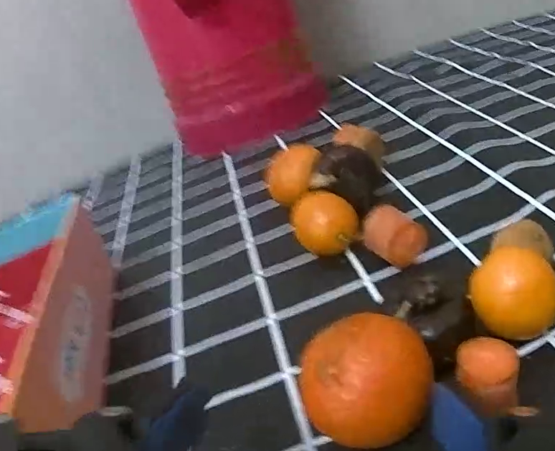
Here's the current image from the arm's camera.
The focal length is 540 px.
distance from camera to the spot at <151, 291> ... 29.7 centimeters
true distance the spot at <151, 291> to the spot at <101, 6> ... 36.9 centimeters
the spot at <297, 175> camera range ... 29.6 centimeters
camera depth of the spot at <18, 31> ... 50.7 centimeters
